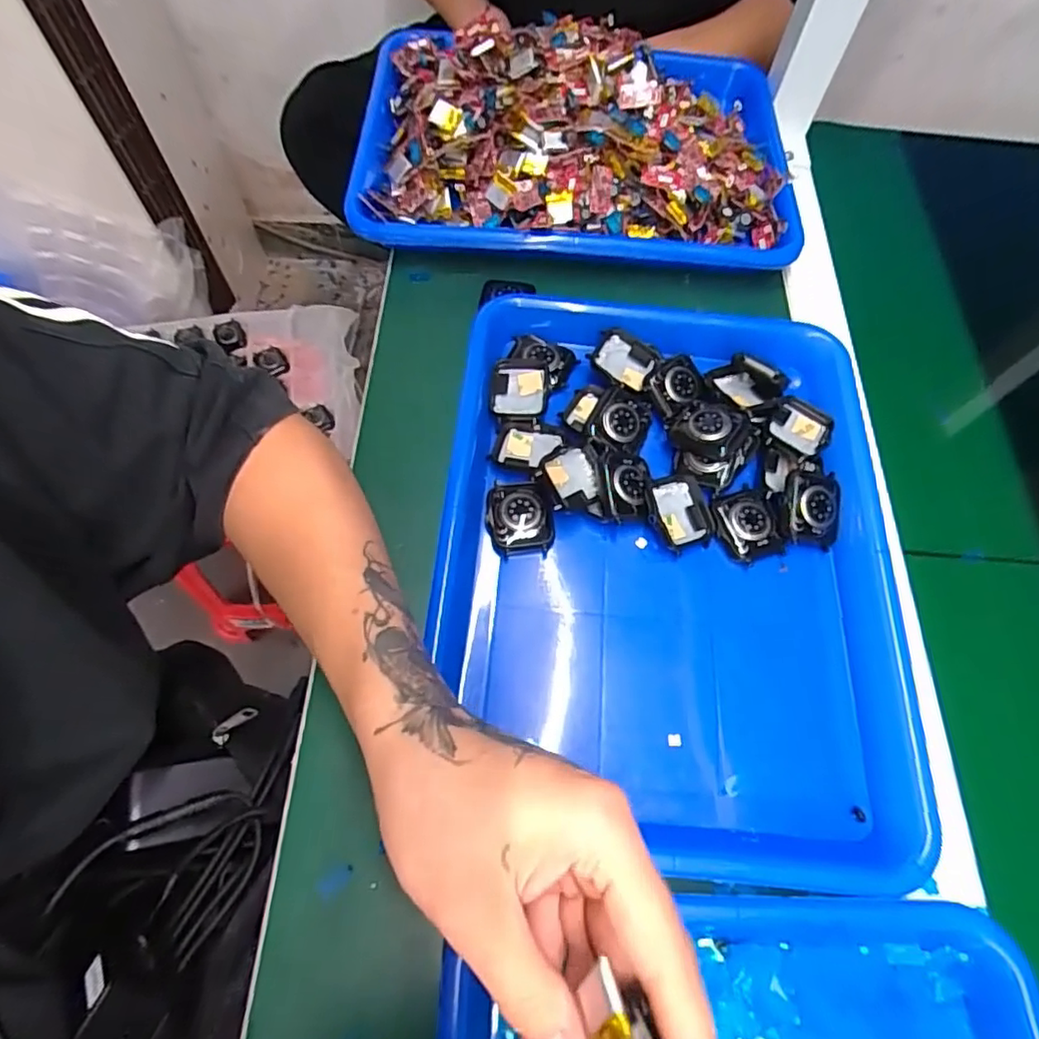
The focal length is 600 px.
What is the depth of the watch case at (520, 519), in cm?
35.5
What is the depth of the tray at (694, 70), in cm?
48.2
